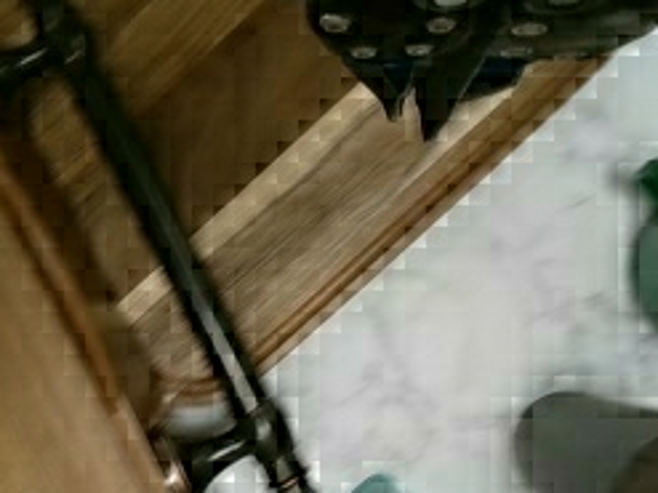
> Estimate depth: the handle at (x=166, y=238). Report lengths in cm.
42 centimetres.
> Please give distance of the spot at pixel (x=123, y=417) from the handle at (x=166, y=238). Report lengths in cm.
9 centimetres.
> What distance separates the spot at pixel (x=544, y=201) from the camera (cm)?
51 centimetres.
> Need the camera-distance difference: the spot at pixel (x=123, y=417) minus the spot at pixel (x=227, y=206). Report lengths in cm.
-11 centimetres.
